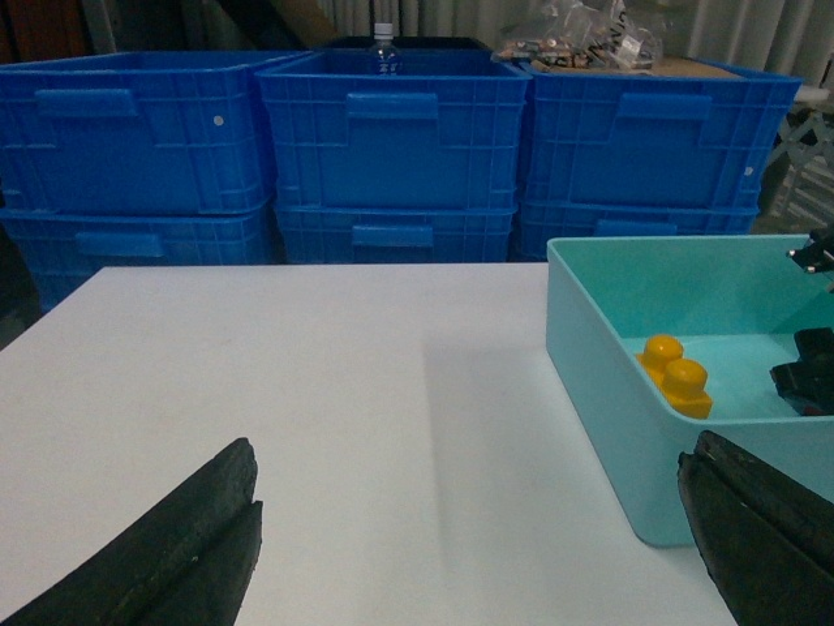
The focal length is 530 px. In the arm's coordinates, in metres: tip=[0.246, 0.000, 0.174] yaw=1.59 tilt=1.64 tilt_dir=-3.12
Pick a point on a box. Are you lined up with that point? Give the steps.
Box: at (600, 391)
Where the gripper would land if lowered vertically: below the image
Gap right in the image ≈ 0.104 m
Gap up in the image ≈ 0.205 m
Image right, in the arm's axes = (cos(yaw), sin(yaw)) = (cos(1.59), sin(1.59)) = (-0.019, 1.000)
Image up, in the arm's axes = (-sin(yaw), cos(yaw)) = (-1.000, -0.019)
Move = gap right × image right + gap up × image up = 0.104 × (-0.019, 1.000) + 0.205 × (-1.000, -0.019) = (-0.207, 0.100) m
New position = tip + move = (0.246, 0.000) + (-0.207, 0.100) = (0.039, 0.100) m
Distance to move = √((-0.207)² + 0.100²) = 0.230 m
Lined up (within 0.02 m)? 0.230 ≥ 0.02, so no
